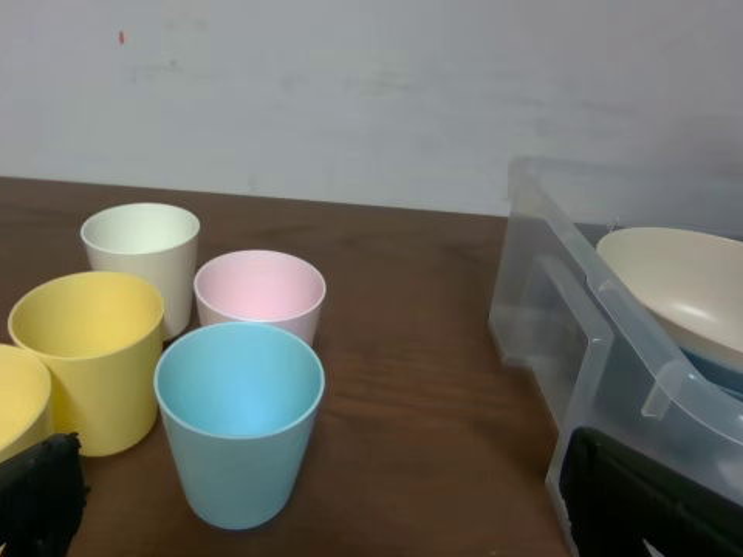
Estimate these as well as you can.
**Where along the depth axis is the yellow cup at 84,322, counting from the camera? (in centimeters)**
It's roughly 29.6 centimetres from the lens.

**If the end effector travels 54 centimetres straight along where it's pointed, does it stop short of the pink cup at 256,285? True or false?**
false

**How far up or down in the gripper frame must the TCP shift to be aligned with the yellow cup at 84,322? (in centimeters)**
Move the gripper 8.1 centimetres down.

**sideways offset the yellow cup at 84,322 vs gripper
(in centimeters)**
Maybe 13.5 centimetres left.

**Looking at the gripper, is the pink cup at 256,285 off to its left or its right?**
Should be left.

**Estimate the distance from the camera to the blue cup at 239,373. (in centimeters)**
27.3 centimetres from the camera.

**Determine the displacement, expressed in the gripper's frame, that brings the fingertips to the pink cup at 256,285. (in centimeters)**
Move 3.8 centimetres left, 7.8 centimetres down and 22.8 centimetres forward.

